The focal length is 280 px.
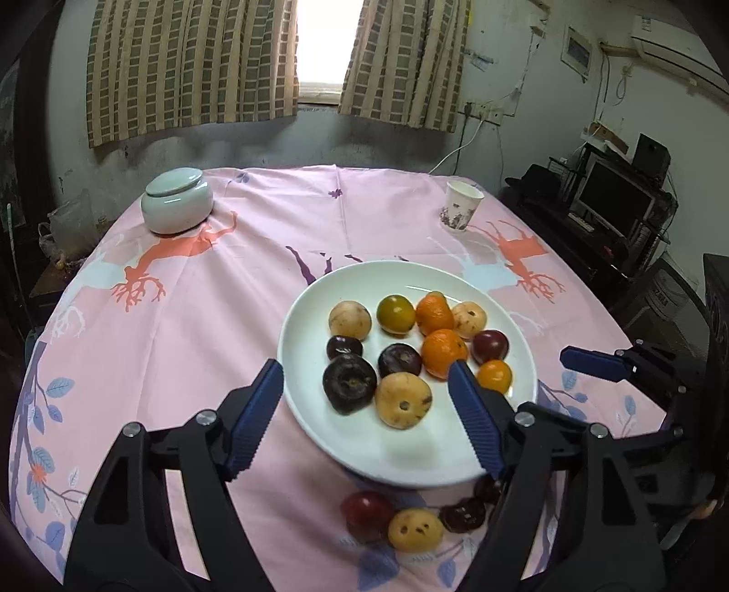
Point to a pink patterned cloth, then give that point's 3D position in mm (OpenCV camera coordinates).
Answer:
[205, 319], at (-177, 33, 275)

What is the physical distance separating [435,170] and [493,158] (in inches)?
13.13

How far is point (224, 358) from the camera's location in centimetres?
24.5

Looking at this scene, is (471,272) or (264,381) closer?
(264,381)

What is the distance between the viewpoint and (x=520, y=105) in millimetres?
997

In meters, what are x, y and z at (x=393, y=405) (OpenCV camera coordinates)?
(0.022, 0.090, 0.204)

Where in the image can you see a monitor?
[615,196]

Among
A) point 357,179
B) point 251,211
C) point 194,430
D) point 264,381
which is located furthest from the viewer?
point 357,179

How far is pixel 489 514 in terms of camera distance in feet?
0.49

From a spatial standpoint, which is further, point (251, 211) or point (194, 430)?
point (251, 211)

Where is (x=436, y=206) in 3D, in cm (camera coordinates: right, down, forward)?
(15.3, -17.7, 56.3)

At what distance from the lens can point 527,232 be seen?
52.8 centimetres

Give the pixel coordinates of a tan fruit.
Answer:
(415, 528)

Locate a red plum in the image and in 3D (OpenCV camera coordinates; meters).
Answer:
(490, 345), at (0.125, 0.056, 0.255)

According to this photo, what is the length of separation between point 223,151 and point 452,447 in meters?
1.18

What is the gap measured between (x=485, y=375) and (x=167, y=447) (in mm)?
245

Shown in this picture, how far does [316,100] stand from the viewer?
88.2 centimetres

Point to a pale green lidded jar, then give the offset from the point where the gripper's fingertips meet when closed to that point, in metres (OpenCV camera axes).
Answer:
(177, 206), offset (-0.298, -0.167, 0.229)

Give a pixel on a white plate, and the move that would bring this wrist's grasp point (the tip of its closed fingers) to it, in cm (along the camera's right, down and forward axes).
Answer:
(319,433), offset (-3.3, 7.0, 5.3)

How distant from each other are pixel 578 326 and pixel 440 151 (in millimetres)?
1030

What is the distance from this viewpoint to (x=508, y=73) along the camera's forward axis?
87.7 cm

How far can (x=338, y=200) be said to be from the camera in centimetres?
51.8

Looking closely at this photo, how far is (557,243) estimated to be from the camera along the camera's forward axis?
0.96 metres
